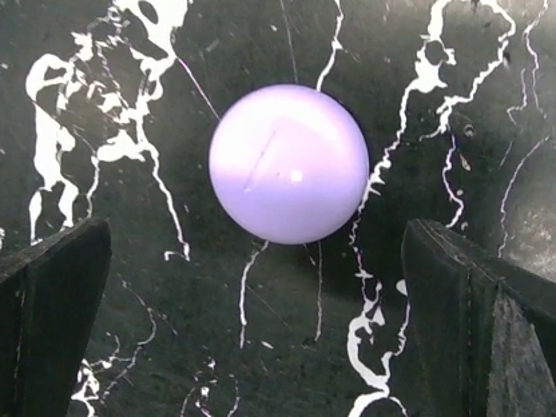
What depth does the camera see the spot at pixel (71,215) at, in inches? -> 8.1 inches.
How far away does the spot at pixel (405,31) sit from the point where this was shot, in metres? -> 0.152 metres.
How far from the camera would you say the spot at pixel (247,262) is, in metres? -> 0.191 metres.
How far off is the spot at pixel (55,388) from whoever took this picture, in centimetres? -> 11.3 centimetres.
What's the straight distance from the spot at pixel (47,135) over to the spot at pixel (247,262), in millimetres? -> 90 millimetres.
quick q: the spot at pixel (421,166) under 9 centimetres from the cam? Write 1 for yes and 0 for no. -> 0
